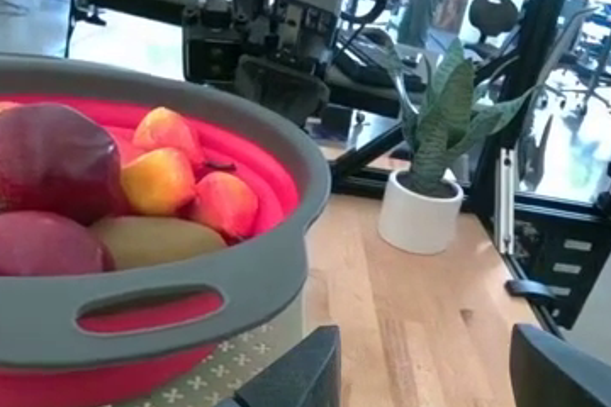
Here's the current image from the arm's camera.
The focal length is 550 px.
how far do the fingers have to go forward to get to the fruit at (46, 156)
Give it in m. Something like 0.088 m.
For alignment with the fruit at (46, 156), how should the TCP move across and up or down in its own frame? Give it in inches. Move 4.8 in to the left and 0.8 in up.
